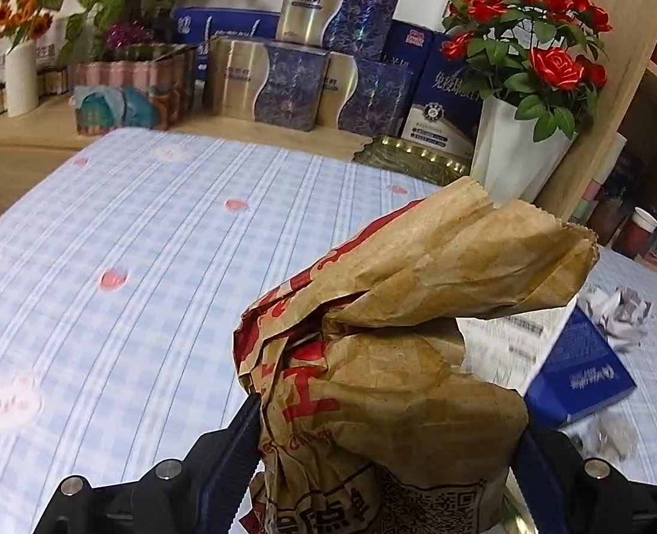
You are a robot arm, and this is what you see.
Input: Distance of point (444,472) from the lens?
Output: About 3.2 in from the camera.
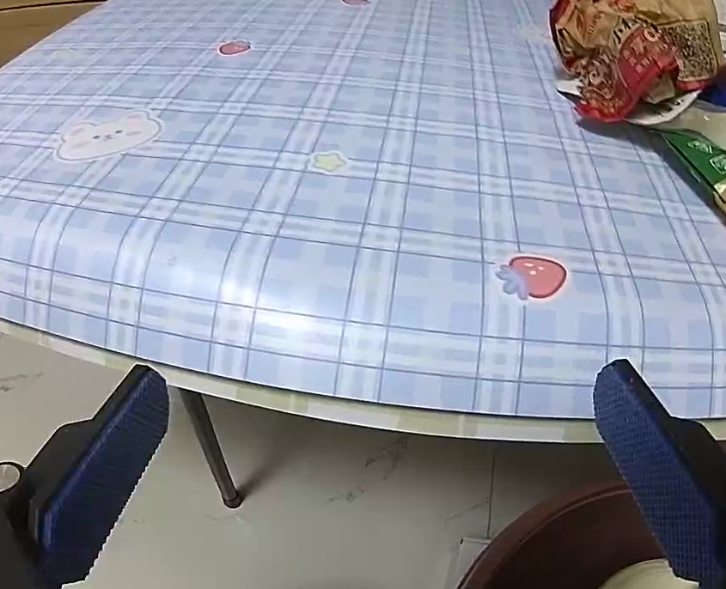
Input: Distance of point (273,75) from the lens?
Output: About 12.9 in from the camera.
